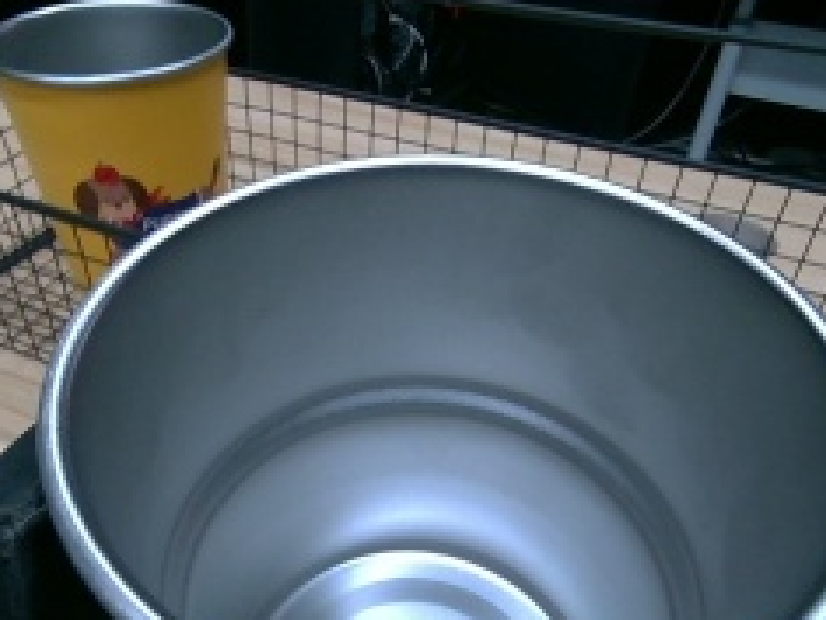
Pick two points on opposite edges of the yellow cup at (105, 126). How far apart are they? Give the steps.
True size ≈ 7.3 cm
Edges: (29, 160), (225, 75)
Size in pixels = √((225 − 29)² + (160 − 75)²) = 214 px
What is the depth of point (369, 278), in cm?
9.6
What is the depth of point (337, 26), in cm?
140.7
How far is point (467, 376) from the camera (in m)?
0.104
